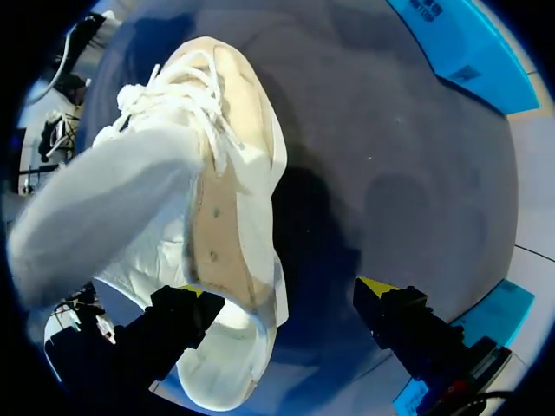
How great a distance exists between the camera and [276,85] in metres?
0.145

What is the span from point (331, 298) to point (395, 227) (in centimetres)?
9.9

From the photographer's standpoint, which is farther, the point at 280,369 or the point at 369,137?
the point at 280,369

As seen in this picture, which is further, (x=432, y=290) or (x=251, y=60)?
(x=432, y=290)

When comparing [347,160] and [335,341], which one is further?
[335,341]

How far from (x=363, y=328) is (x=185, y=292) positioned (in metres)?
0.208

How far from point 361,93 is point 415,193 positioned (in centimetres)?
11.9

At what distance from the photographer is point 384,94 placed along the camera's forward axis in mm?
145

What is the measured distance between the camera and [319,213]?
0.162 m

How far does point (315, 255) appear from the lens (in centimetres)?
16.7

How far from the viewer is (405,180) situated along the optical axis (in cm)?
15.7

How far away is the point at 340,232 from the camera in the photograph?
0.164m

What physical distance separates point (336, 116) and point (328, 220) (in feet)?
0.323

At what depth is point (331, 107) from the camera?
14.8cm

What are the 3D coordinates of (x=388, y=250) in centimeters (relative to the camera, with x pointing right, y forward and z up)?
(10.1, 16.6, -3.8)

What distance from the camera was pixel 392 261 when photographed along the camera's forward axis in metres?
0.168

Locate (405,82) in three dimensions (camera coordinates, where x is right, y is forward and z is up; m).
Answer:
(0.137, 0.141, 0.155)

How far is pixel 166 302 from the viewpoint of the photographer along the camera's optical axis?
0.063 m

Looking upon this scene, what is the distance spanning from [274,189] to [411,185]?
140mm

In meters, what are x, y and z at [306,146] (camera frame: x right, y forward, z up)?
(0.015, 0.154, 0.059)
